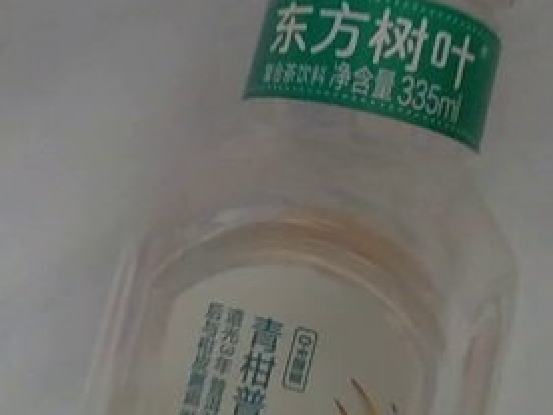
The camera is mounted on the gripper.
How much distance separates the camera from pixel column 168, row 414? In centimeters, please. Tell me briefly.
Answer:
Around 10.4 cm.
How far is pixel column 476, row 276 from where the picture was taken? In centimeters, please. Tell me briefly.
Answer:
Estimated at 15.7 cm.
How much distance separates the camera from pixel column 414, row 32? In centimeters, please. Answer in a sentence.
Answer:
The depth is 11.3 cm.
Pixel column 222, row 326 — depth? In centimeters, please. Tell me briefly.
Answer:
Depth: 10.4 cm.
